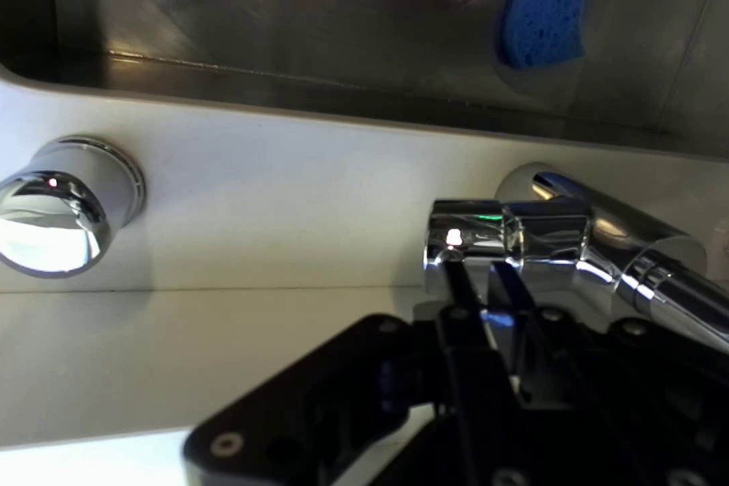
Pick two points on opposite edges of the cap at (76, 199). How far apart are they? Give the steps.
Physical span ≈ 6.9 cm
Edge pixels: (1, 261), (130, 156)
Apparent span = √((130 - 1)² + (261 - 156)²) = 166 px
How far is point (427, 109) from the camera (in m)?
0.421
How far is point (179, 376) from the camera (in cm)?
20.6
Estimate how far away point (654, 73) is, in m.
0.511
